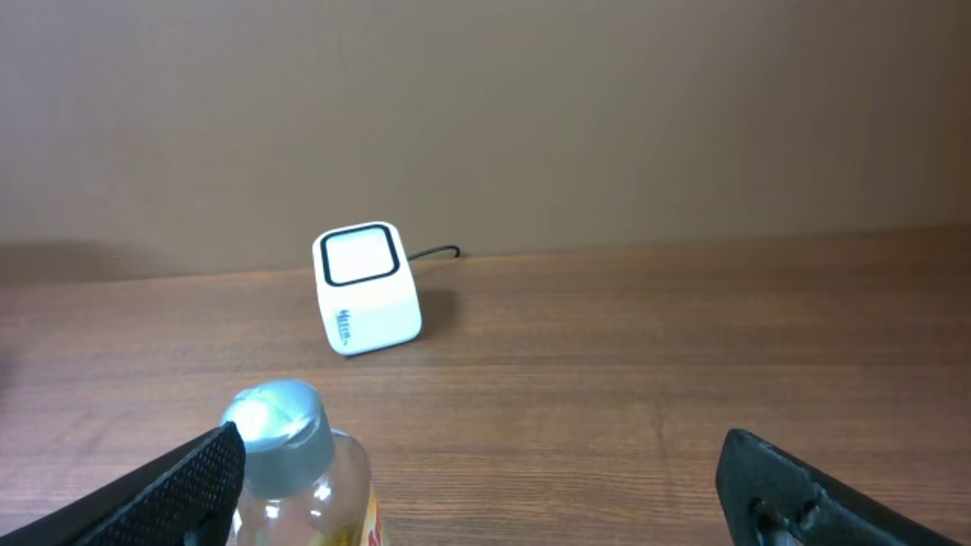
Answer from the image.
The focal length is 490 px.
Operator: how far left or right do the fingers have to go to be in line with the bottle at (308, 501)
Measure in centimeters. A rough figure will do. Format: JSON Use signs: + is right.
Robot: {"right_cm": -5}
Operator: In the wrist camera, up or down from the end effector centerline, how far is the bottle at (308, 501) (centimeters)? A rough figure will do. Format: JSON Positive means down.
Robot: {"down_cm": 6}
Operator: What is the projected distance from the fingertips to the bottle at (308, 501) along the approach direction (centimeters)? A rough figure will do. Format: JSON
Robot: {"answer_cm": 4}
